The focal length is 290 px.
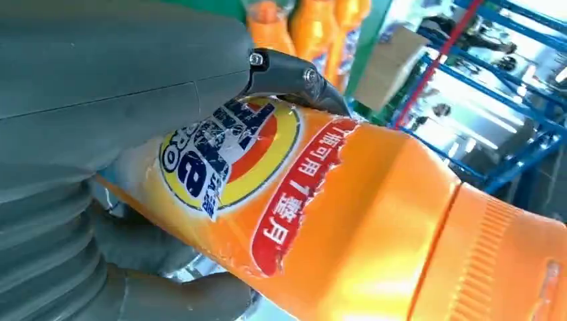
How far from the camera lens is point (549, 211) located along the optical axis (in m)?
3.79

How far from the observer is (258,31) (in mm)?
346

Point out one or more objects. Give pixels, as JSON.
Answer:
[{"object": "labelled bottle", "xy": [348, 201]}]

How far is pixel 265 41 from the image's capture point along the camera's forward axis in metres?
0.35
